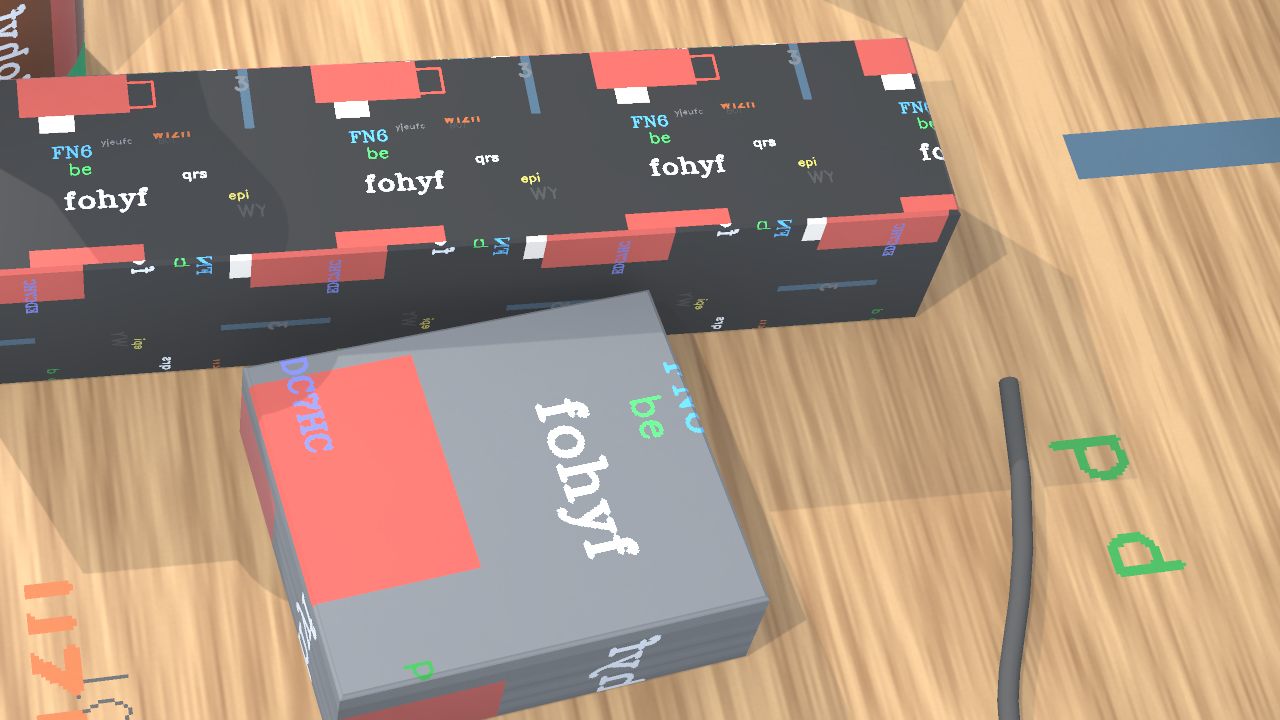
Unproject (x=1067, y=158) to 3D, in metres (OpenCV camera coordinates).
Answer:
(0.094, -0.044, 0.555)

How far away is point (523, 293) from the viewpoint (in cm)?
48.8

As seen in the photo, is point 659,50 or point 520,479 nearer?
point 520,479

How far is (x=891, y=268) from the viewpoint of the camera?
1.660 feet

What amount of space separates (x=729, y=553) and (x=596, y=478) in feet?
0.092

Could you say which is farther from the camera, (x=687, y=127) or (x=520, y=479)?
(x=687, y=127)

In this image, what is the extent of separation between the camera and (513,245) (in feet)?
1.554

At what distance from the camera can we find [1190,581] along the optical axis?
0.501m

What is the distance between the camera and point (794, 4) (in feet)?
1.858

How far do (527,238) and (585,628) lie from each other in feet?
0.251

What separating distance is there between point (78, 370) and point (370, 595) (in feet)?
0.269

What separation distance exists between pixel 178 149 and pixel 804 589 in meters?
0.146

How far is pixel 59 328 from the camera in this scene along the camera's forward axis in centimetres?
46.9

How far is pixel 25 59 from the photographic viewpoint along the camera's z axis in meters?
0.488

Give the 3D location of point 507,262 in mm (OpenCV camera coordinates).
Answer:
(-25, -19, 478)

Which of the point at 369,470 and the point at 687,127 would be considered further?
the point at 687,127

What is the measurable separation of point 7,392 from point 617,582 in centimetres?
12.5

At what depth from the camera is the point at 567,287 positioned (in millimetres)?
490

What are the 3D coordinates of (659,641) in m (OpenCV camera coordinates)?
(0.004, 0.051, 0.456)

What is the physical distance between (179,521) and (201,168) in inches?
2.61

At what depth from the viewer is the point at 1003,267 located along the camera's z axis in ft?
1.757
